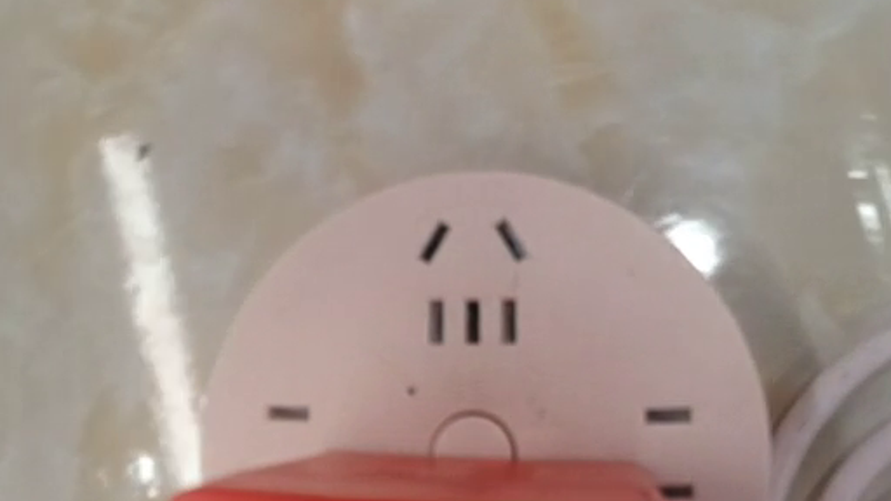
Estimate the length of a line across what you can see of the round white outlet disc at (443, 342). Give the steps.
Real size ≈ 9.2 cm
Edge pixels: (249, 297), (766, 418)
Size in pixels = sqrt((766 - 249)^2 + (418 - 297)^2) = 531 px
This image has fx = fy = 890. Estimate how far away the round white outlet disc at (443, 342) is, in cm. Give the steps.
Distance from the camera = focal length * real size / size in pixels = 890 * 9.2 / 531 = 15.4 cm
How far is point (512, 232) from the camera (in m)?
0.15
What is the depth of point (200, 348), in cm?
19.1
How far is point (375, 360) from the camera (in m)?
0.15
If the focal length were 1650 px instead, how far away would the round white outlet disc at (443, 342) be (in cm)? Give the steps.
Distance from the camera = focal length * real size / size in pixels = 1650 * 9.2 / 531 = 28.6 cm
